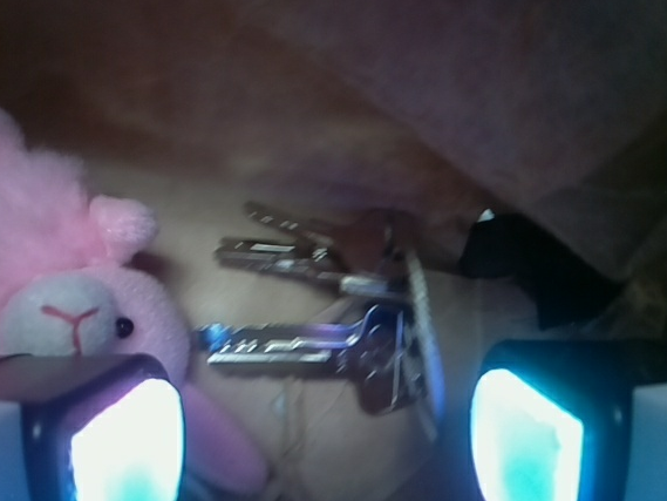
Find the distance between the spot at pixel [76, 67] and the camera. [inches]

about 3.5 in

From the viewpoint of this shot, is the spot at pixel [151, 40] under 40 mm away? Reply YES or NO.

NO

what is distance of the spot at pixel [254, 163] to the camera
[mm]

about 111 mm

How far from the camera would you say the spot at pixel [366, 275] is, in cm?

about 10.0 cm

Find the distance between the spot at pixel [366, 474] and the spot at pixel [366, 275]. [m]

about 0.051 m

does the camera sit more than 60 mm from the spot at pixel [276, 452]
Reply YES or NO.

YES

